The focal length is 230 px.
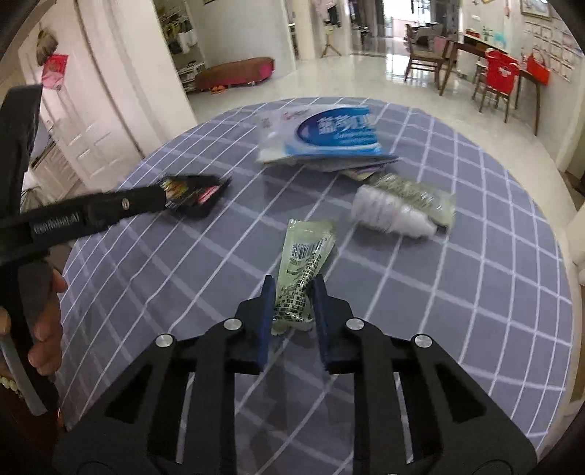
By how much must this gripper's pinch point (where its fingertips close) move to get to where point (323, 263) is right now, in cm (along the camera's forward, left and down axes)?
(0.3, -1.6, -1.6)

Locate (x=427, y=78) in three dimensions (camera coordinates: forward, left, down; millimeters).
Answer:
(2311, -1932, -2202)

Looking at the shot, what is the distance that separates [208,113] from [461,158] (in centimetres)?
281.9

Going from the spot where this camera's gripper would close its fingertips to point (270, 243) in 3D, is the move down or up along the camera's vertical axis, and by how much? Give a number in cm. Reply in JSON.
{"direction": "up", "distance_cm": 2.6}

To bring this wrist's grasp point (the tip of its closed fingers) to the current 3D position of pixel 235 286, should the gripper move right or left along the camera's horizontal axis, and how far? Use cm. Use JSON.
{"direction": "left", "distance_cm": 4.0}

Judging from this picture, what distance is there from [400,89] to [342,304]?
284.8 cm

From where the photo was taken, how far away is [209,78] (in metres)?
2.77

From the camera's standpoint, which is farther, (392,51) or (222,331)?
(392,51)

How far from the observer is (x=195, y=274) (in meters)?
0.15

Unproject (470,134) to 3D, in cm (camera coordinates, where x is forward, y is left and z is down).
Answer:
(142.5, -157.1, -85.1)

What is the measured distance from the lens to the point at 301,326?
4.46 inches

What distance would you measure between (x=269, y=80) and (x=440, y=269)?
349.3cm

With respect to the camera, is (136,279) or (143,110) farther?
(143,110)

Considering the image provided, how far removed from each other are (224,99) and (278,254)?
3111mm

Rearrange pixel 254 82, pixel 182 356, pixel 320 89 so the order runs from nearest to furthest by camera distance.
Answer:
1. pixel 182 356
2. pixel 320 89
3. pixel 254 82

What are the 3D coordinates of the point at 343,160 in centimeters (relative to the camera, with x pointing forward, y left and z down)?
(17.6, -4.0, -5.7)

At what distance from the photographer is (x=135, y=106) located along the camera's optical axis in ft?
4.39

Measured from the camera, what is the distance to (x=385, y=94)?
198.8 cm

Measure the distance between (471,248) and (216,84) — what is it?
3761mm

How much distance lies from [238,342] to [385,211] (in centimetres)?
11.8

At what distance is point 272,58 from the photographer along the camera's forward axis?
2646 millimetres

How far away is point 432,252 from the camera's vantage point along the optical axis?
0.439 feet

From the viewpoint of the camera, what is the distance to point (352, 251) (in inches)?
5.71

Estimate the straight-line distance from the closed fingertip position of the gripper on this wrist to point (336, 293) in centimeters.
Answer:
2.4

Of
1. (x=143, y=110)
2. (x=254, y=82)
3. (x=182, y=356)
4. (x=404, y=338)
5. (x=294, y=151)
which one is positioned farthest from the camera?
(x=254, y=82)

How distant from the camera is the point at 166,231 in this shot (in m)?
0.18
